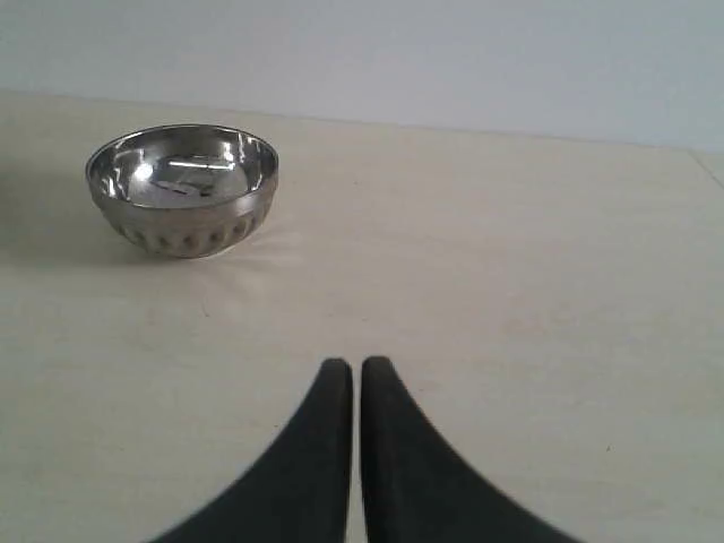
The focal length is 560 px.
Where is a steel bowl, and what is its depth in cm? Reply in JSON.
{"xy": [184, 189], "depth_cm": 46.6}
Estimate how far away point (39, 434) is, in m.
0.290
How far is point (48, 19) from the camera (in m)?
0.626
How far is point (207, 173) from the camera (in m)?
0.477
